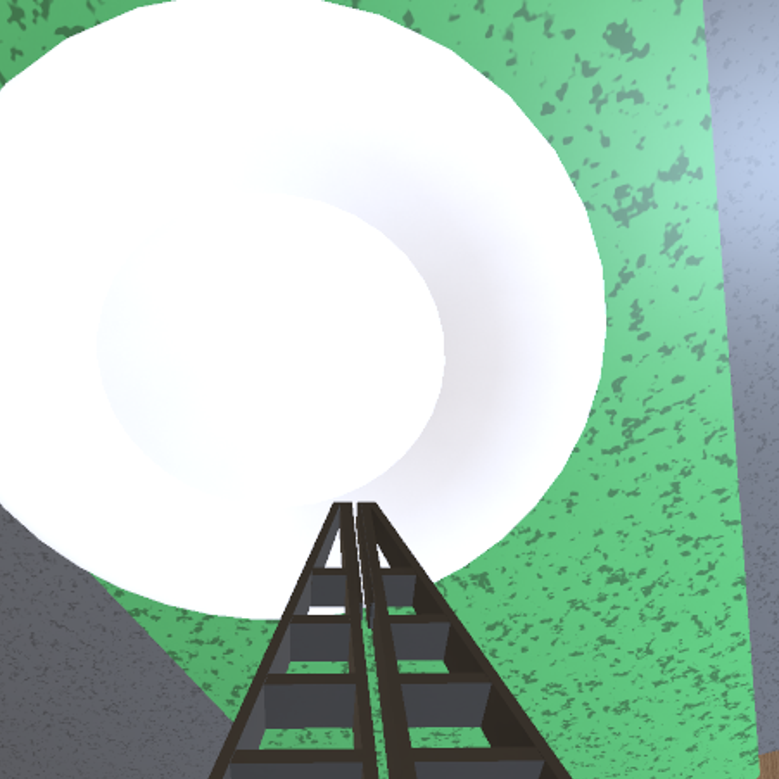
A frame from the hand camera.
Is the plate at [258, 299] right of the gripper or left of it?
I'm going with left.
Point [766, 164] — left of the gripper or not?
No
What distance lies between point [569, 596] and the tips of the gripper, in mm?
Distance is 153 millimeters.
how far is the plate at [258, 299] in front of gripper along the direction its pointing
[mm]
About 58 millimeters along the axis.
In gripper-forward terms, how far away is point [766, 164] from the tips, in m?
Point [766, 164]: 0.063 meters.
